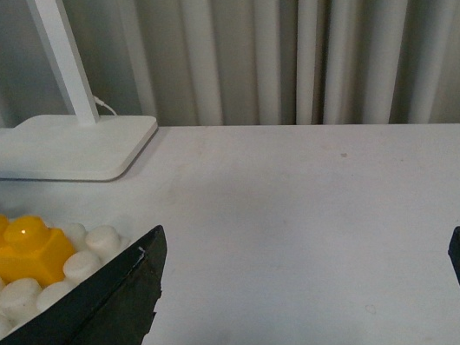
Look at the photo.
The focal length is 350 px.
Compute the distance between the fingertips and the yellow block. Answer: 9.7 inches.
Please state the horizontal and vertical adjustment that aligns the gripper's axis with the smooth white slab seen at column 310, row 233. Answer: Right 1.1 inches; down 6.5 inches.
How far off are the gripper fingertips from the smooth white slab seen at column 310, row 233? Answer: 9.7 inches.
